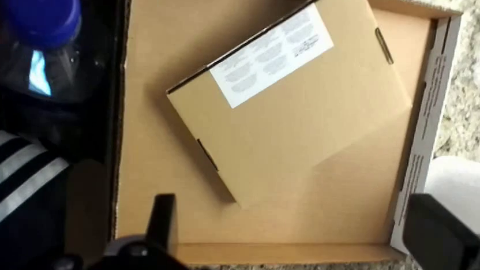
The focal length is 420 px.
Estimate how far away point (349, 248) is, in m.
0.578
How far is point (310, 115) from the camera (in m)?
0.473
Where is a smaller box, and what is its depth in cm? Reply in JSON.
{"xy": [304, 105], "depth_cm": 46.8}
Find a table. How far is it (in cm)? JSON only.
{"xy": [472, 127], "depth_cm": 61.0}
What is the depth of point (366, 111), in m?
0.479
